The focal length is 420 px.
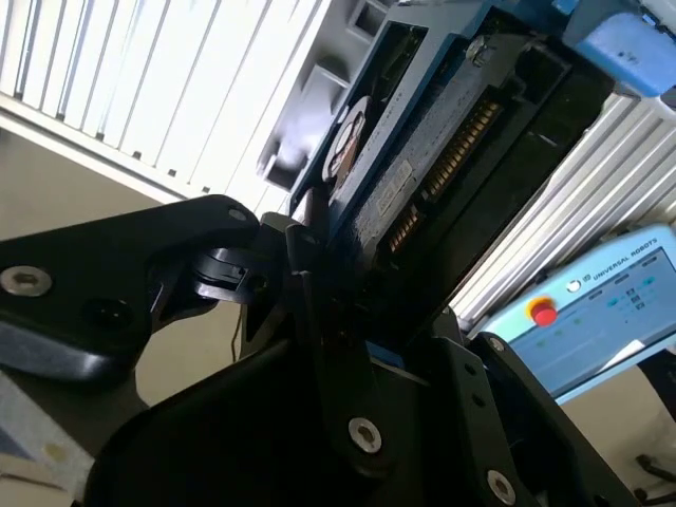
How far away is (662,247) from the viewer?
19.63 inches

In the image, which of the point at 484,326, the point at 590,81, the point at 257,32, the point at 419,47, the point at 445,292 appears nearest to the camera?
the point at 590,81

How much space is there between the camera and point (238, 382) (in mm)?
75

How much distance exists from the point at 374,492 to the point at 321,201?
4.36 inches

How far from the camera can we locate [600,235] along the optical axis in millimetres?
518

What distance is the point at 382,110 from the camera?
0.149 m

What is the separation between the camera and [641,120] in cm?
44.3

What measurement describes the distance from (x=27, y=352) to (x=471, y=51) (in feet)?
0.364

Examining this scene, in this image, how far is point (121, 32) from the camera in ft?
1.291

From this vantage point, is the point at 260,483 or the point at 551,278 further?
the point at 551,278

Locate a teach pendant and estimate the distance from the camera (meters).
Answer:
[602, 306], 0.541 meters

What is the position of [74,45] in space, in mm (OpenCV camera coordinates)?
(-253, -198, 400)

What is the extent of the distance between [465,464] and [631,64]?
79mm

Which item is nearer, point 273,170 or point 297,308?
point 297,308

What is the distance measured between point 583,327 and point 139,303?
0.615m

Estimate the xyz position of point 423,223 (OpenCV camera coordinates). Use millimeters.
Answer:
(22, -7, 105)

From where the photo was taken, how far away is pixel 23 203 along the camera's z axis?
53.98 inches

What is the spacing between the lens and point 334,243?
134mm
